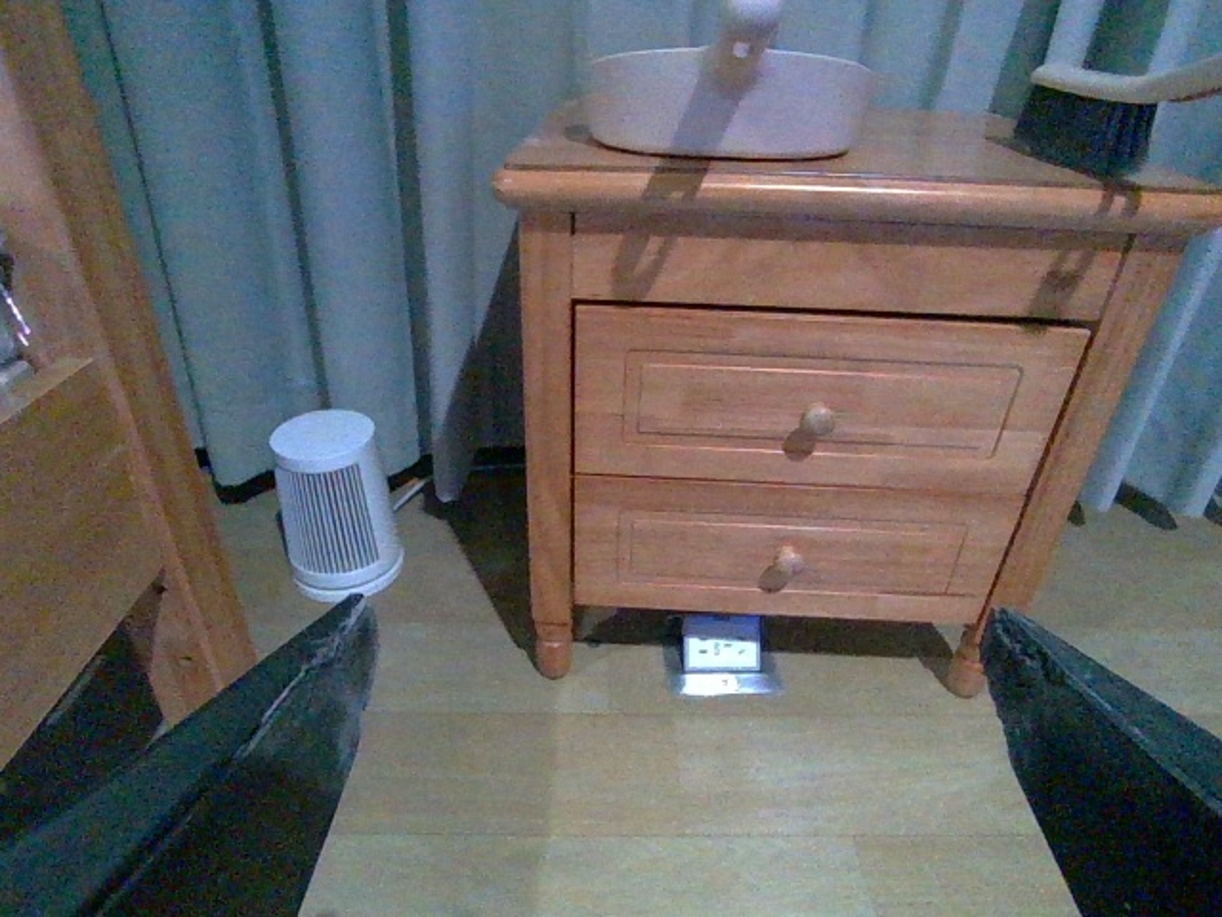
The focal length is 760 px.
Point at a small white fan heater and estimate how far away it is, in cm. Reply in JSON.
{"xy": [340, 539], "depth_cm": 85.8}
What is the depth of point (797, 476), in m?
0.635
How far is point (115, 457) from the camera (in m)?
0.481
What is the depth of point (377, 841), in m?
0.640
